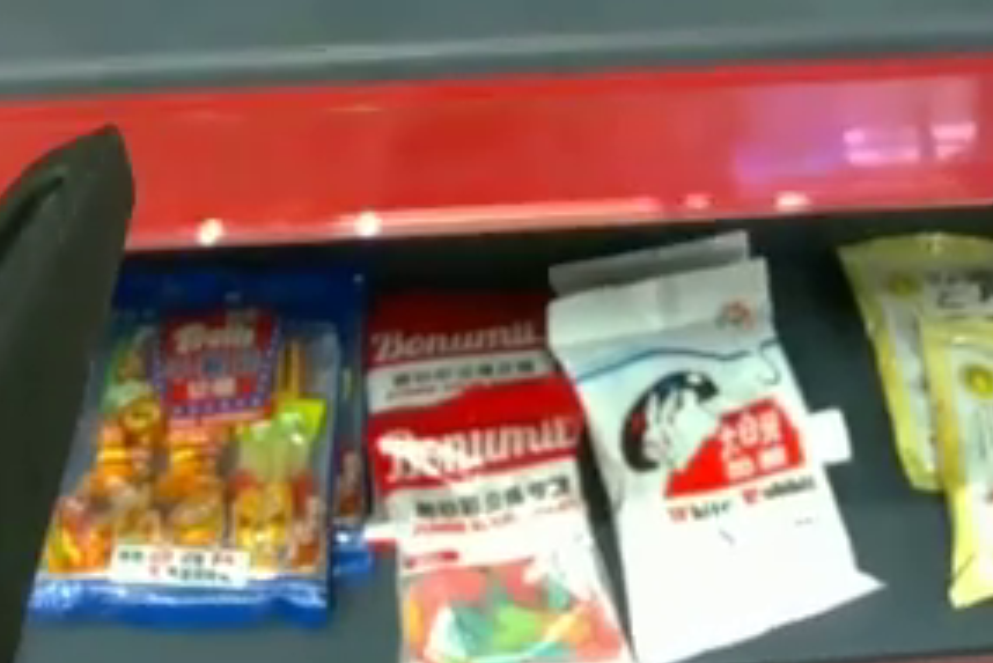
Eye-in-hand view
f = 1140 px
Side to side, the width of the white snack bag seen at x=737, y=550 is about 4.8 inches.
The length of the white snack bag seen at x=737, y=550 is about 8.2 inches.
